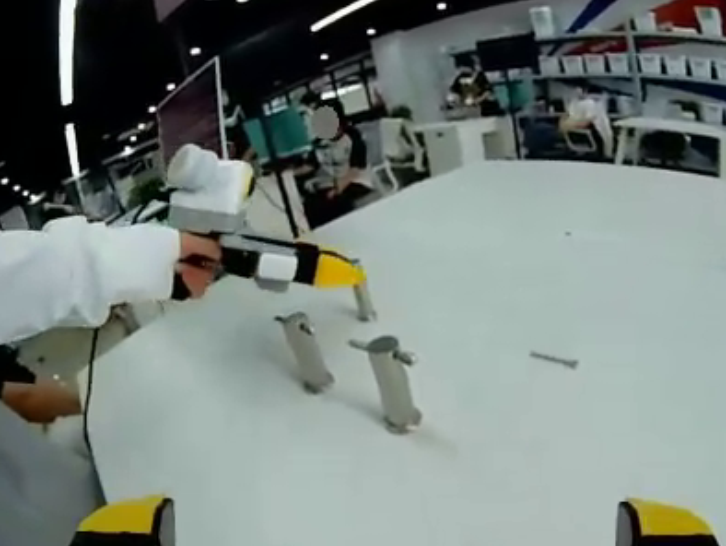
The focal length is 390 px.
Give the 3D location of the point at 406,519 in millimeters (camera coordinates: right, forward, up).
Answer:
(23, 178, -130)

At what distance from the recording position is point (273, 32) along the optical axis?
5.862 ft

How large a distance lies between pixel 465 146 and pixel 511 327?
3.30 m

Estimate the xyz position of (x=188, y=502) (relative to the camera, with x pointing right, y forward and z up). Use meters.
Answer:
(-0.124, 0.217, -0.154)

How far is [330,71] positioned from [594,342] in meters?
6.53

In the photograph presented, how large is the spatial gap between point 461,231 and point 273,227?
1821 mm

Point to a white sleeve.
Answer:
[4,277]

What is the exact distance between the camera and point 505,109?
145.36 inches

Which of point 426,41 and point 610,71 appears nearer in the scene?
point 610,71

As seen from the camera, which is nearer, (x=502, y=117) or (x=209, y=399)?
(x=209, y=399)

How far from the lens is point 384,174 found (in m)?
2.71

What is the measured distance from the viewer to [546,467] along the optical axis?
18.3 centimetres

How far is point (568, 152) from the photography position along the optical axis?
145.28 inches

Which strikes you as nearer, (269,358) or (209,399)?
(209,399)

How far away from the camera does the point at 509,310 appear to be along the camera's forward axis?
34.7cm

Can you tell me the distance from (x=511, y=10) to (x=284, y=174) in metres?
4.67

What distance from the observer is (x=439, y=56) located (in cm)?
527.8

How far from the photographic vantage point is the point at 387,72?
18.867 feet
